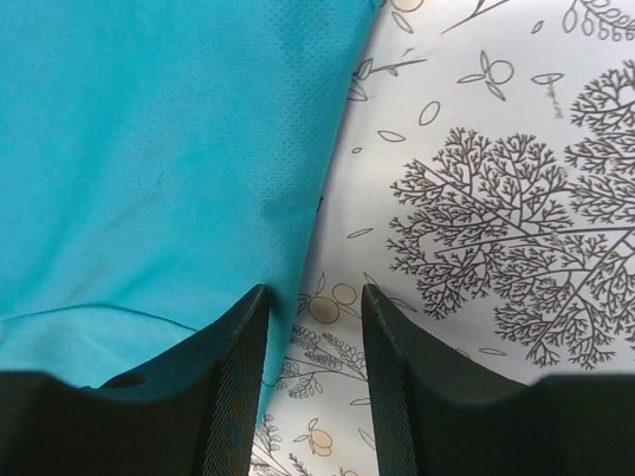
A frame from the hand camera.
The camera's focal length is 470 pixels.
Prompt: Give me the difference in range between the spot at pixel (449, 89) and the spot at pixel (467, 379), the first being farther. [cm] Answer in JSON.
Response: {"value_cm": 4.5}

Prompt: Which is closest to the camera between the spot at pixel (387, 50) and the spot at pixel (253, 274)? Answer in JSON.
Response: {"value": "spot at pixel (387, 50)"}

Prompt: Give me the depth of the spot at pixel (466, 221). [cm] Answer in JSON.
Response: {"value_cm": 13.1}

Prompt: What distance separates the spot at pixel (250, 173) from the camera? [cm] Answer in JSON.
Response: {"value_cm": 14.4}

